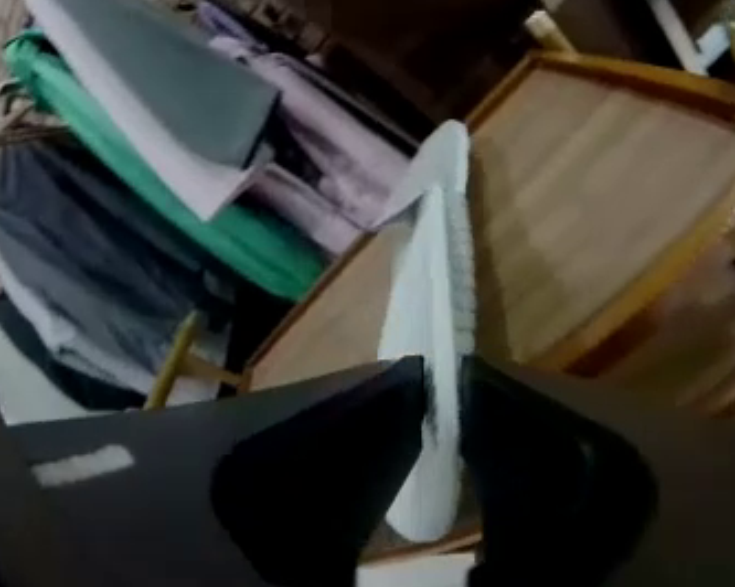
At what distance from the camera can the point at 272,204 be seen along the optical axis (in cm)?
48.5

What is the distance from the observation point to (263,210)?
49.3 cm

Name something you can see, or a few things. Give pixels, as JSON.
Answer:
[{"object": "slipper", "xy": [429, 307]}]

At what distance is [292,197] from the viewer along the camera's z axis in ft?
1.57

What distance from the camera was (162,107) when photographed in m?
0.35

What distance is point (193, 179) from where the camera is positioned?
0.39 metres

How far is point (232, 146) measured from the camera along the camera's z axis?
381 millimetres
